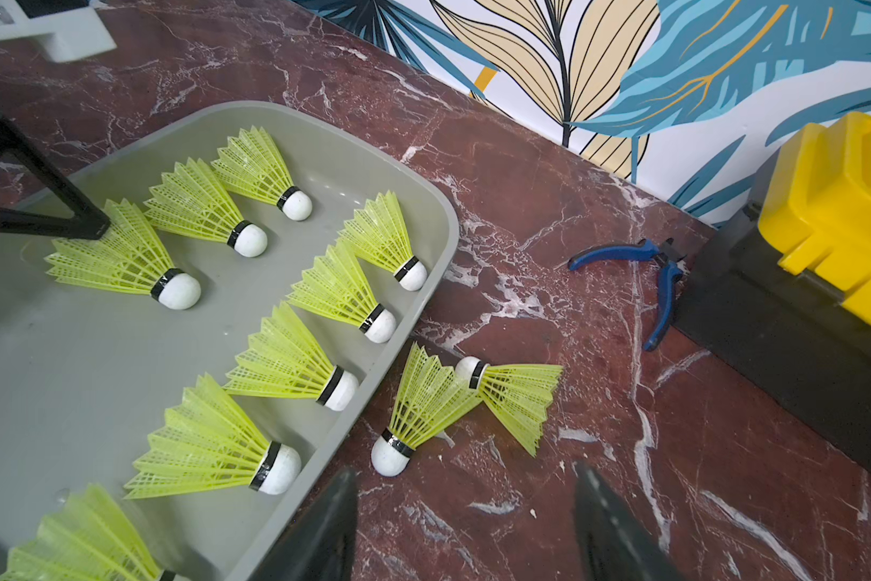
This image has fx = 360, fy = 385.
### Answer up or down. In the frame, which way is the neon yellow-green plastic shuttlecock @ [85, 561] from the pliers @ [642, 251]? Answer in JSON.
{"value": "down"}

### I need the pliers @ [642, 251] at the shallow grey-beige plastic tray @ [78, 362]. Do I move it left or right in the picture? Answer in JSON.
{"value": "left"}

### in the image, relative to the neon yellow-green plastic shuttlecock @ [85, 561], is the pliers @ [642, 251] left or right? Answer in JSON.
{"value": "right"}

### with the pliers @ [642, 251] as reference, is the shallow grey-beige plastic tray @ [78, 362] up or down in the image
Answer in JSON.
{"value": "down"}

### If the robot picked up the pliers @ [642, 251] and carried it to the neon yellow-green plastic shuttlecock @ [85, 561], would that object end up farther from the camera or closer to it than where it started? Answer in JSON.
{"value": "closer"}

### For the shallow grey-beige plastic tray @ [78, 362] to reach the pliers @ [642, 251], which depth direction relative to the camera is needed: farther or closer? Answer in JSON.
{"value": "farther"}

